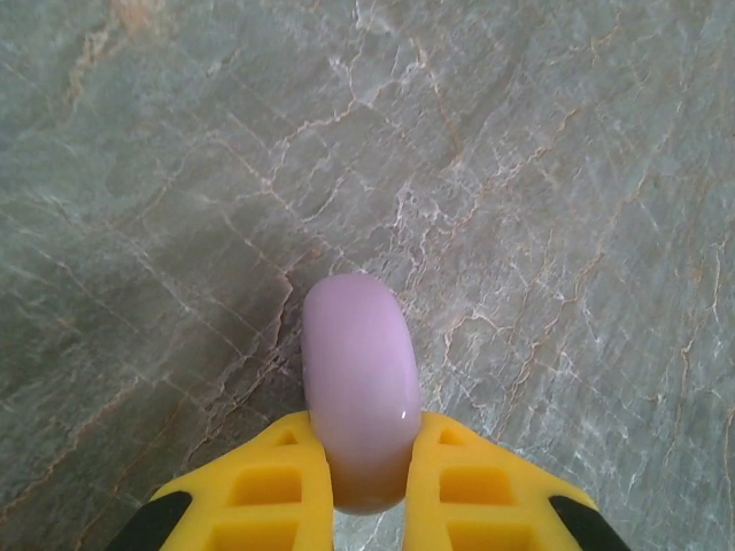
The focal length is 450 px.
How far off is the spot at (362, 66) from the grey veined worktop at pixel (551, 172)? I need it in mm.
93
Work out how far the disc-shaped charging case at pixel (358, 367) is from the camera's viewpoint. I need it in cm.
7.6
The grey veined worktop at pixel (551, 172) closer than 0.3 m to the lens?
Yes.
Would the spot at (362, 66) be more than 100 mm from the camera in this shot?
Yes.
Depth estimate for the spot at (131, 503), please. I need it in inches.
3.8
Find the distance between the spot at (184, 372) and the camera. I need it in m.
0.103
